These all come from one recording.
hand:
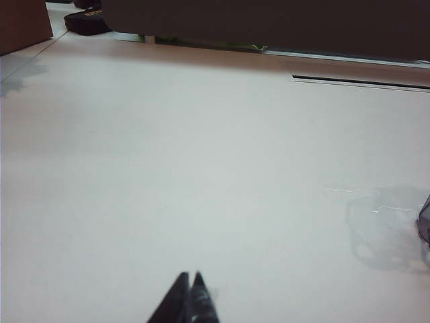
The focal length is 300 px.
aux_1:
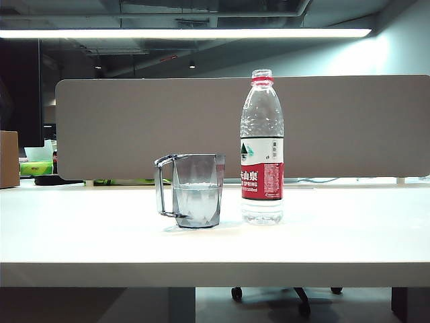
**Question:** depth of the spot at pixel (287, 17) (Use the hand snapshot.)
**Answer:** about 688 mm

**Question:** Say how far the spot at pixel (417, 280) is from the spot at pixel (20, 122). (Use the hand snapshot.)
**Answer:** about 510 mm

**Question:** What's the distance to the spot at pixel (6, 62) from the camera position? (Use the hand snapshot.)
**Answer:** about 581 mm

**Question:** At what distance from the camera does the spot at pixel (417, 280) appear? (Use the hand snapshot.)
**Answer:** about 282 mm

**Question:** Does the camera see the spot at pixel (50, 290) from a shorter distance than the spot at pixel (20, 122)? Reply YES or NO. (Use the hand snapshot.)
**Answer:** YES

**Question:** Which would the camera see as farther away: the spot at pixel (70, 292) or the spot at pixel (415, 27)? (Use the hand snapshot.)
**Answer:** the spot at pixel (415, 27)

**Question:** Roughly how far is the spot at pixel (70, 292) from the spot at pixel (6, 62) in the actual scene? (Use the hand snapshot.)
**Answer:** about 531 mm

